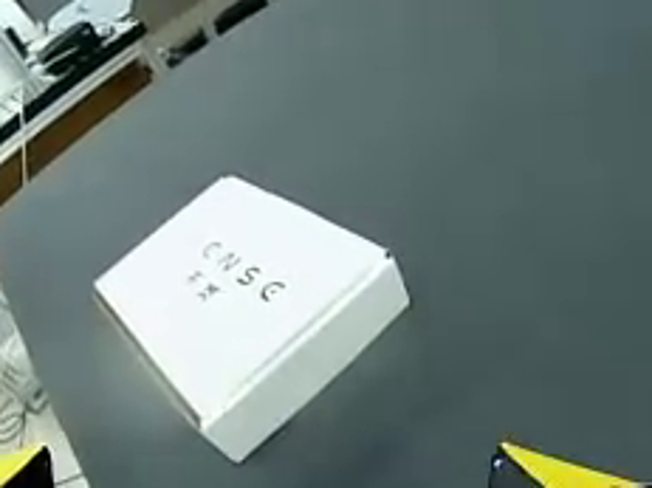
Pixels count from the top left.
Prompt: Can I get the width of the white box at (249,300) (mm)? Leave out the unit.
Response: 136

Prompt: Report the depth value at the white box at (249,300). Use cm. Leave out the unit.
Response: 34

